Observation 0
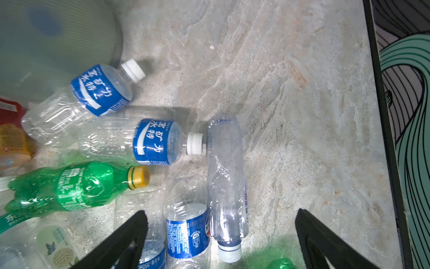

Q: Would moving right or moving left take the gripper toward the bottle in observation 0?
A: Left
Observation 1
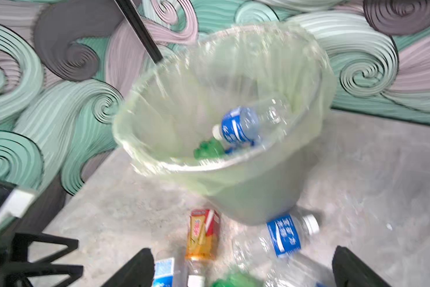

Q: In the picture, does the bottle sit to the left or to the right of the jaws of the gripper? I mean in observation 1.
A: Right
